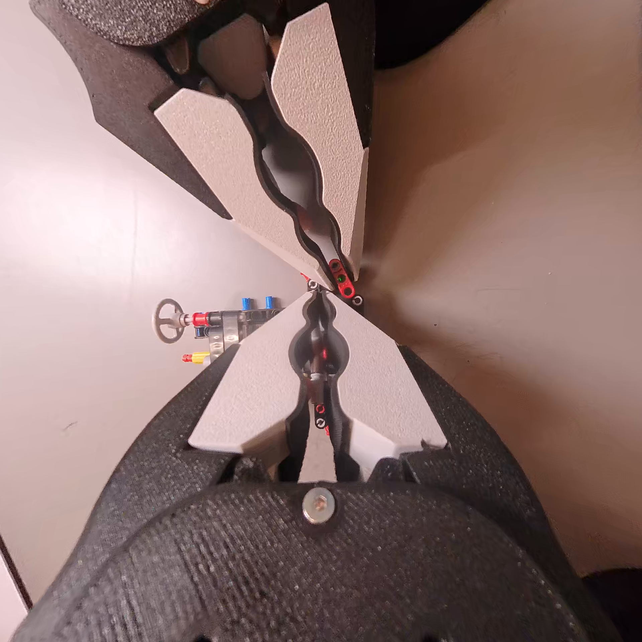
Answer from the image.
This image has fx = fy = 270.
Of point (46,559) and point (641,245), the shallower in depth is point (641,245).
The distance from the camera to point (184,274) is 7 inches.
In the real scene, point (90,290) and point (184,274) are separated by 3 inches, point to point.
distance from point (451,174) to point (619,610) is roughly 11 inches
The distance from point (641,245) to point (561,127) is 3 inches.
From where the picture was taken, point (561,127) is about 6 inches away.
